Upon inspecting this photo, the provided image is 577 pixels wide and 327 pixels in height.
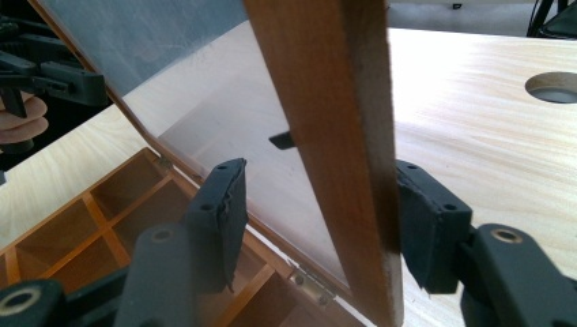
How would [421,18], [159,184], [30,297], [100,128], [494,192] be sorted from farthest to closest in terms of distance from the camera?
[421,18] → [100,128] → [159,184] → [494,192] → [30,297]

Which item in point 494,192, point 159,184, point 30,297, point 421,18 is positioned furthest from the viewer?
point 421,18

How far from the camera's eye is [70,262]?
0.21 meters

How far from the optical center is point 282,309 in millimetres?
179

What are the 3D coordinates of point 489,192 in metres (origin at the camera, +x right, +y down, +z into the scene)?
(0.146, 0.021, 0.212)

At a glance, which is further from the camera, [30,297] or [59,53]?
[59,53]

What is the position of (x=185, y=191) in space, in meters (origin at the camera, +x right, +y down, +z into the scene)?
(-0.079, 0.021, 0.229)

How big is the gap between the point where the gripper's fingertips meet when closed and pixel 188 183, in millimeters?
145

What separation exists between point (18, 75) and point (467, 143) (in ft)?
1.11

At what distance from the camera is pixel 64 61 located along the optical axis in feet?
0.80

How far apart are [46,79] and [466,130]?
1.083ft

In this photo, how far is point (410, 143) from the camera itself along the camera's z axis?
0.869ft

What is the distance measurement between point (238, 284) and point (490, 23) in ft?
6.01

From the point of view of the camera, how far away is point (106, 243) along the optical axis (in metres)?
0.22

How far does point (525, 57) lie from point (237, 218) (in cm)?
36.4

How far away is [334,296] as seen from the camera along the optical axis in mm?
144

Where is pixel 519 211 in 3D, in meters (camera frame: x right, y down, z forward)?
(0.155, 0.032, 0.196)

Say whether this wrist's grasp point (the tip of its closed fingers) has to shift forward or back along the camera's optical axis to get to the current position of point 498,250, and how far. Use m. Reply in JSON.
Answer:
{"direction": "back", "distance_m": 0.053}

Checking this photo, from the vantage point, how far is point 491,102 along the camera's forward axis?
0.895 feet

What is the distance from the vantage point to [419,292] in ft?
0.59

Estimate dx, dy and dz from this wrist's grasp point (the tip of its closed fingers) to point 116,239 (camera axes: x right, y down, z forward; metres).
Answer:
(-0.130, 0.045, 0.096)

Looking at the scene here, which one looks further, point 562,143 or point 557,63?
point 557,63

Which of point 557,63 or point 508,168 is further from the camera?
point 557,63

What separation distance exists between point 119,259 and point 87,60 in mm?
151

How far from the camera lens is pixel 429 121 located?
0.909 feet

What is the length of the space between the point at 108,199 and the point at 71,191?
0.466ft

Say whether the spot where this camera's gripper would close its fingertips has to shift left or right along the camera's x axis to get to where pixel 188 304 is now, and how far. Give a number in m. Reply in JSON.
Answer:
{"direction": "left", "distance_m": 0.024}
